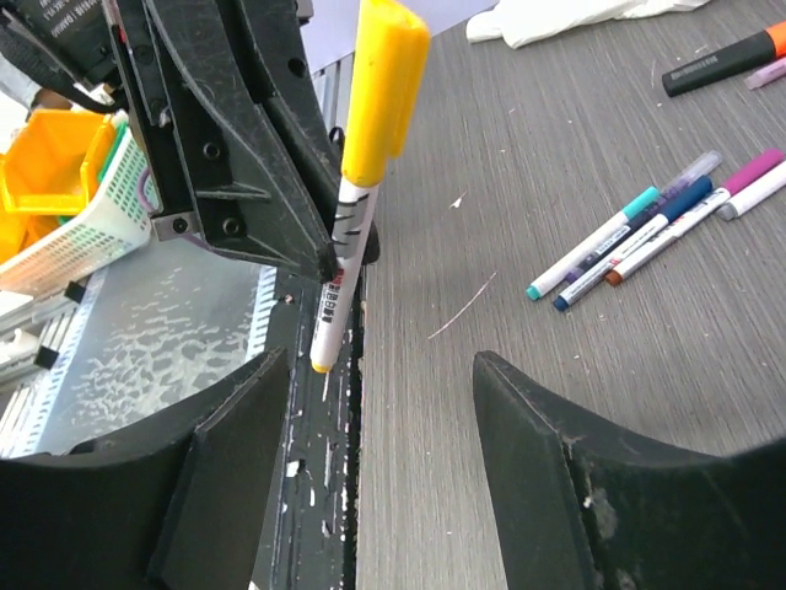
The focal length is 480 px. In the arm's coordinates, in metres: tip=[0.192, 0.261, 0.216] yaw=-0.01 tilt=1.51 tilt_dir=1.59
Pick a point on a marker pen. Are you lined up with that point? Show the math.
Marker pen: at (694, 193)
Going straight down, the gripper lands at: (526, 504)
Offset right in the picture ≈ 0.156 m
Offset up in the picture ≈ 0.188 m
Picture right, in the arm's axes = (cos(yaw), sin(yaw)) = (cos(-0.01), sin(-0.01)) = (1.000, -0.010)
Picture up, in the arm's axes = (-sin(yaw), cos(yaw)) = (0.010, 1.000)
Move = offset right × picture right + offset up × picture up = 0.156 × (1.000, -0.010) + 0.188 × (0.010, 1.000) = (0.158, 0.186) m
Target = tip + move = (0.192, 0.261) + (0.158, 0.186) = (0.350, 0.447) m
Distance to move = √(0.158² + 0.186²) = 0.244 m
Lined up (within 0.02 m)? 0.244 ≥ 0.02, so no
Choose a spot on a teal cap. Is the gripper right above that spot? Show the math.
Teal cap: at (647, 197)
Going straight down, the gripper lands at: (526, 504)
Offset right in the picture ≈ 0.129 m
Offset up in the picture ≈ 0.198 m
Picture right, in the arm's axes = (cos(yaw), sin(yaw)) = (cos(-0.01), sin(-0.01)) = (1.000, -0.010)
Picture up, in the arm's axes = (-sin(yaw), cos(yaw)) = (0.010, 1.000)
Move = offset right × picture right + offset up × picture up = 0.129 × (1.000, -0.010) + 0.198 × (0.010, 1.000) = (0.131, 0.197) m
Target = tip + move = (0.192, 0.261) + (0.131, 0.197) = (0.323, 0.458) m
Distance to move = √(0.131² + 0.197²) = 0.237 m
Lined up (within 0.02 m)? 0.237 ≥ 0.02, so no
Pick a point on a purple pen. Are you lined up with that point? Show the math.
Purple pen: at (765, 76)
Going straight down, the gripper lands at: (526, 504)
Offset right in the picture ≈ 0.234 m
Offset up in the picture ≈ 0.277 m
Picture right, in the arm's axes = (cos(yaw), sin(yaw)) = (cos(-0.01), sin(-0.01)) = (1.000, -0.010)
Picture up, in the arm's axes = (-sin(yaw), cos(yaw)) = (0.010, 1.000)
Move = offset right × picture right + offset up × picture up = 0.234 × (1.000, -0.010) + 0.277 × (0.010, 1.000) = (0.237, 0.275) m
Target = tip + move = (0.192, 0.261) + (0.237, 0.275) = (0.429, 0.536) m
Distance to move = √(0.237² + 0.275²) = 0.363 m
Lined up (within 0.02 m)? 0.363 ≥ 0.02, so no
